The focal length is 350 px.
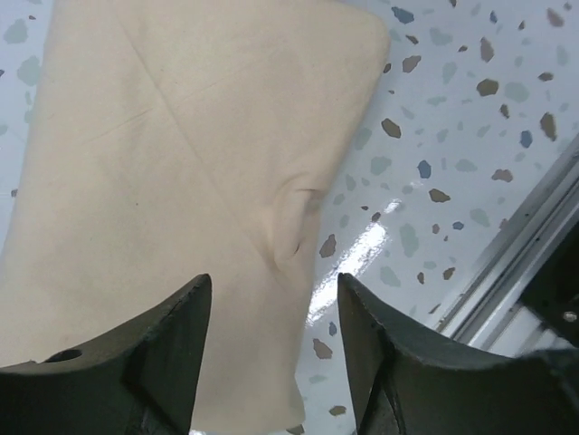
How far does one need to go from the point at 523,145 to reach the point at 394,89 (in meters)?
0.13

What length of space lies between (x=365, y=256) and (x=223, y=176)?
0.462 feet

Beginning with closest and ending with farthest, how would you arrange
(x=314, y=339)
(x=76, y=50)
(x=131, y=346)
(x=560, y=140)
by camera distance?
(x=131, y=346) → (x=76, y=50) → (x=314, y=339) → (x=560, y=140)

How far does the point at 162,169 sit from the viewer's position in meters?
0.22

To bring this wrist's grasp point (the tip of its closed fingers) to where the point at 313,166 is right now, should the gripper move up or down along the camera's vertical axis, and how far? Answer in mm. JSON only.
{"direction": "up", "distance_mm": 59}

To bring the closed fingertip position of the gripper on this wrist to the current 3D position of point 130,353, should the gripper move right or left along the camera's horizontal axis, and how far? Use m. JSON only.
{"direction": "left", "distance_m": 0.026}

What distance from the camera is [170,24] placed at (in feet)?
0.71

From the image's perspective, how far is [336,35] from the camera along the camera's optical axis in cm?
23.1

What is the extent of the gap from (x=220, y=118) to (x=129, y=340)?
168 mm

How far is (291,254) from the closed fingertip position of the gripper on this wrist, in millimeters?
75

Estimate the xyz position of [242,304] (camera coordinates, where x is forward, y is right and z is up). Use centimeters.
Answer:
(22.0, -3.3, -5.3)

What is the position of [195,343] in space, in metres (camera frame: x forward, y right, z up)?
(0.120, -0.034, -0.042)

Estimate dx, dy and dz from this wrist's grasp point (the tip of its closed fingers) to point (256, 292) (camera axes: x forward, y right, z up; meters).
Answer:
(0.072, -0.016, -0.020)

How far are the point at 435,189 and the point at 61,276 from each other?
0.29 meters

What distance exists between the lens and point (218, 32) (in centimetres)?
21.8

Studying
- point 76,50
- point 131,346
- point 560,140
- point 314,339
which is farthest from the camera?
point 560,140

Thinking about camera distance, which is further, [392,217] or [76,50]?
[392,217]

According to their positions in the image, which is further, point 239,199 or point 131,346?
point 239,199

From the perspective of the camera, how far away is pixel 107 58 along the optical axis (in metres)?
0.21

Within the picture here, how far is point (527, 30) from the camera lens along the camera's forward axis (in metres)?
0.32

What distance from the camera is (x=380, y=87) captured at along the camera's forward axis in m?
0.30

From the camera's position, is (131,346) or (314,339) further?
(314,339)

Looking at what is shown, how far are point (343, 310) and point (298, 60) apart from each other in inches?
6.45

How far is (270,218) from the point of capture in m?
0.22

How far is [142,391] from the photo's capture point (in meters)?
0.08

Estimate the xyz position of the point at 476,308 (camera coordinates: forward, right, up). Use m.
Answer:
(0.305, 0.158, -0.077)

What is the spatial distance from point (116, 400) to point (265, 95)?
0.638 ft
